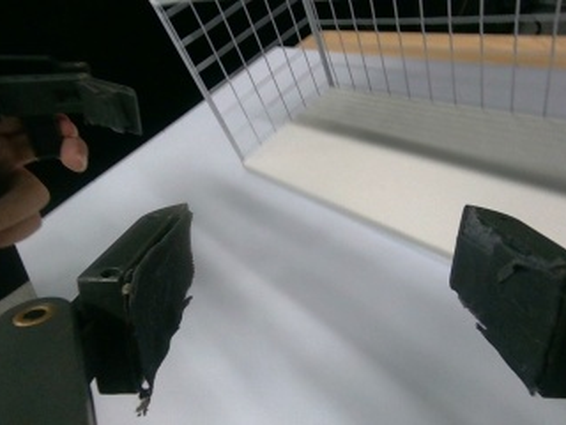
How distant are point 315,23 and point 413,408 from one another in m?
0.381

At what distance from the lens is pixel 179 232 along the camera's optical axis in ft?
0.282

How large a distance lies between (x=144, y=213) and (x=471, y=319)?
14.11 inches

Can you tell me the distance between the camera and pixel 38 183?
0.832 ft

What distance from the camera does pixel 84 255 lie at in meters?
0.434

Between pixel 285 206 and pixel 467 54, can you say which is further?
pixel 467 54

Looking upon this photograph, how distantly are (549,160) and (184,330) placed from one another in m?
0.305

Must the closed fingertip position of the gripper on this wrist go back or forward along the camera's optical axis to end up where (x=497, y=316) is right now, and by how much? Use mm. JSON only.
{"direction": "back", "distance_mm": 31}

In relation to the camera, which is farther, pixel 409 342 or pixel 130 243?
pixel 409 342

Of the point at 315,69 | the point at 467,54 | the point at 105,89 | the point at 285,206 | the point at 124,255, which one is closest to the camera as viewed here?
the point at 124,255

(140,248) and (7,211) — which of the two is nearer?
(140,248)

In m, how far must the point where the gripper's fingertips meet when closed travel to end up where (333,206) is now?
0.223

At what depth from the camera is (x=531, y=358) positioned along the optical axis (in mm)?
72

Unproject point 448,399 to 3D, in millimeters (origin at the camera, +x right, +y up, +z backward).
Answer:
(91, -103, -211)

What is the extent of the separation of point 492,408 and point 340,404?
8.2cm

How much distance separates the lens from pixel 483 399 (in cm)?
20.4

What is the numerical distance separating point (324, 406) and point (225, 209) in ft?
0.730

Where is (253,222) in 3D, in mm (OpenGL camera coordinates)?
(-28, -9, -369)

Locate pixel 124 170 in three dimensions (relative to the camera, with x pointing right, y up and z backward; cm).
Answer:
(-22.4, 5.9, -54.5)

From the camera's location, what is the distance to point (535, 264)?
0.071 metres

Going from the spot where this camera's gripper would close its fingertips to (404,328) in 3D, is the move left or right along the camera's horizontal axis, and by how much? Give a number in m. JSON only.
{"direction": "right", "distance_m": 0.069}

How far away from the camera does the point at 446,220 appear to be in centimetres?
27.4

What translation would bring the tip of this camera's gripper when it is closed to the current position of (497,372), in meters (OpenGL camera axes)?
(0.109, -0.082, -0.098)

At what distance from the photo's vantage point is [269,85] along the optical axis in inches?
22.38

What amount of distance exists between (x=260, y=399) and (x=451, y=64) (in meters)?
0.408

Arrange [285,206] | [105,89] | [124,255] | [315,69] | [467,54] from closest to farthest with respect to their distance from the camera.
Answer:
[124,255] < [105,89] < [285,206] < [467,54] < [315,69]

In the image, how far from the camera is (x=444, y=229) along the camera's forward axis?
10.66 inches
